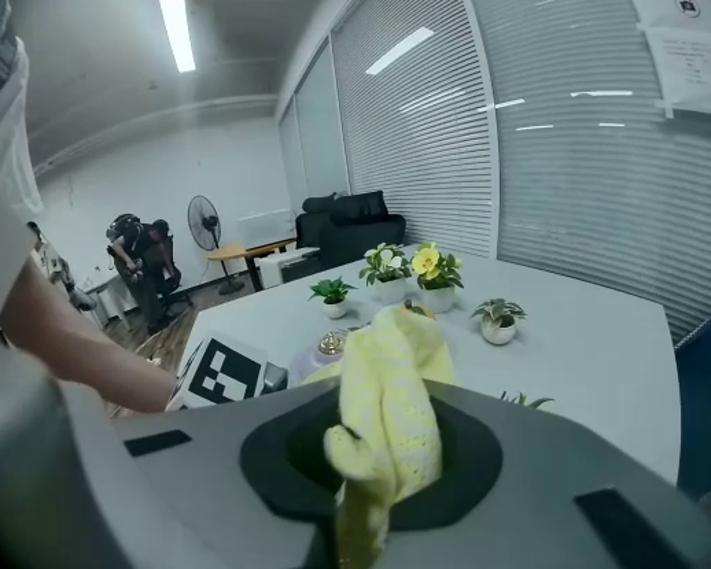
Relative to the yellow cloth seen at column 386, row 424, the spot at column 457, row 184 is further back by 65.3 centimetres.
Behind the spot at column 511, row 388, at a greater camera distance, sits the spot at column 338, row 184, by 139.9 centimetres.
The estimated depth of the spot at column 253, row 104 from the camera is 243.9 centimetres.
The distance between the camera and the spot at column 500, row 328 comes out to 29.9 centimetres.
The distance of the yellow cloth seen at column 386, row 424 from the spot at column 313, row 167 is about 237.8 centimetres.
